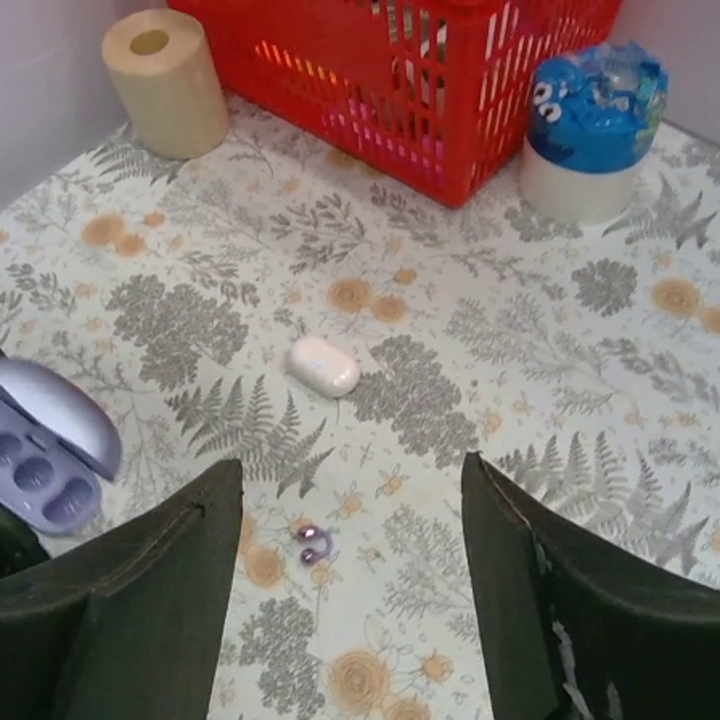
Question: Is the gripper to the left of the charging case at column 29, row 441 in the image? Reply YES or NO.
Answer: NO.

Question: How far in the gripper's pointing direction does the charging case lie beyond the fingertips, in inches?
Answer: About 2.0 in, forward only.

